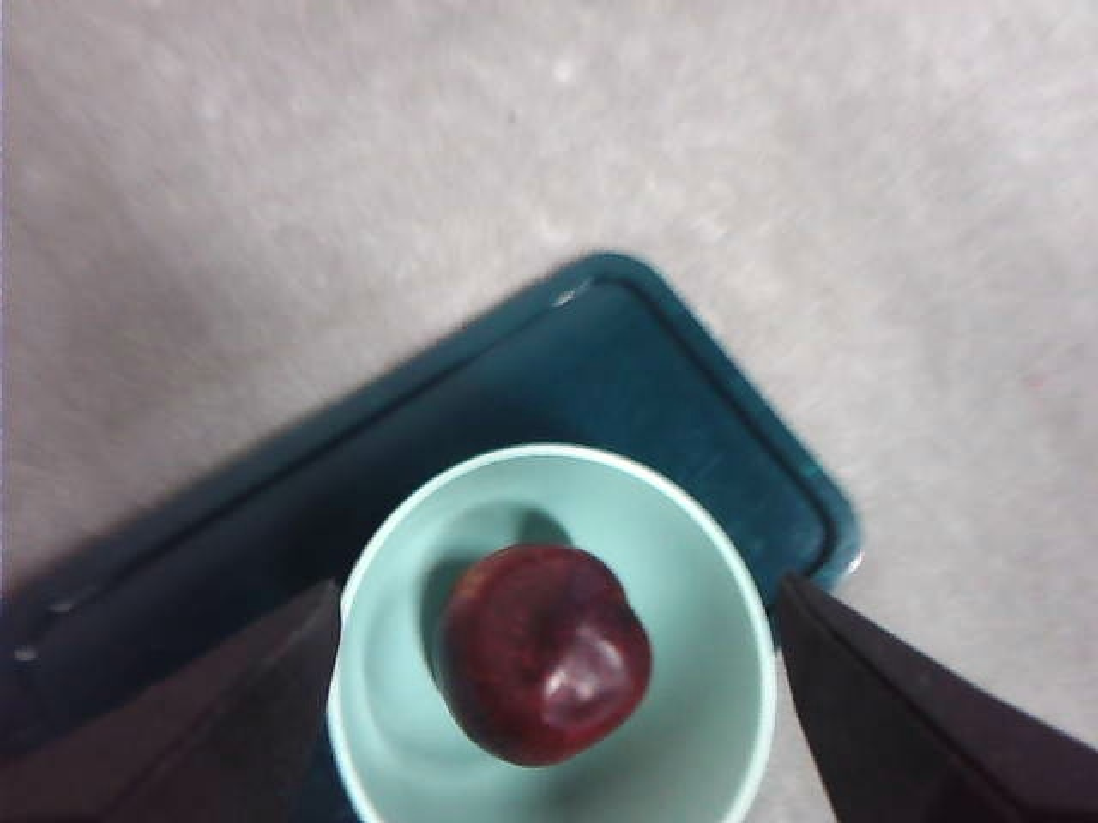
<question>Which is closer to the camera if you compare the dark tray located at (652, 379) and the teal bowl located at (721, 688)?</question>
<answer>The teal bowl, it seems.</answer>
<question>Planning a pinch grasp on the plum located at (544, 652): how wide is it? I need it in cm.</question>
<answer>Close to 5.8 cm.</answer>
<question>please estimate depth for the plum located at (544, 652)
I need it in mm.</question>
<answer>I'd say 211 mm.</answer>
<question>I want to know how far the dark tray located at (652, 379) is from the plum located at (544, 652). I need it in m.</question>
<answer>About 0.134 m apart.</answer>
